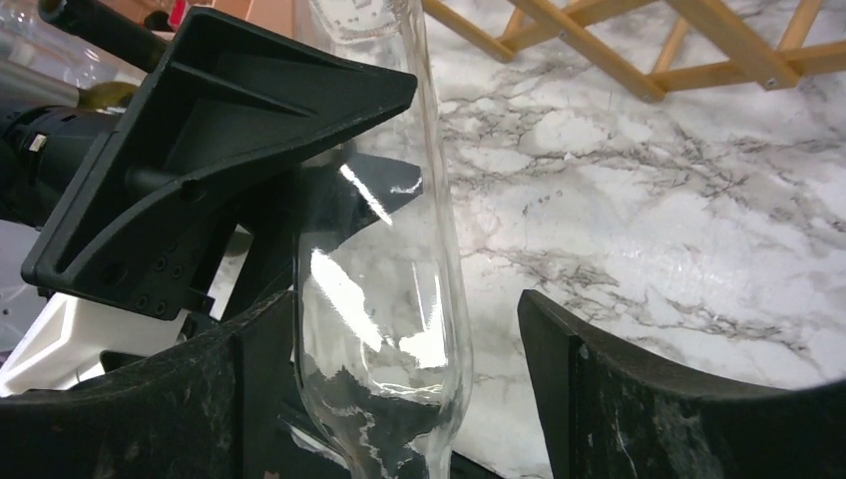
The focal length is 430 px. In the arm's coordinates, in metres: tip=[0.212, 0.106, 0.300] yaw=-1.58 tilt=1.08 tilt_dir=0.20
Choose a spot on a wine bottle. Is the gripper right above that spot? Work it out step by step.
Wine bottle: at (83, 19)
Where the gripper would land: (532, 309)
Error right in the picture ≈ -0.227 m
Error up in the picture ≈ 0.177 m
Picture right, in the arm's axes = (cos(yaw), sin(yaw)) = (cos(-1.58), sin(-1.58)) = (-0.009, -1.000)
Picture up, in the arm's axes = (-sin(yaw), cos(yaw)) = (1.000, -0.009)
Move = error right * picture right + error up * picture up = -0.227 * (-0.009, -1.000) + 0.177 * (1.000, -0.009) = (0.179, 0.225) m
Goal = tip + move = (0.212, 0.106) + (0.179, 0.225) = (0.391, 0.331) m
Length of the move = sqrt(0.179^2 + 0.225^2) = 0.288 m
Lined up (within 0.02 m)? 0.288 >= 0.02, so no
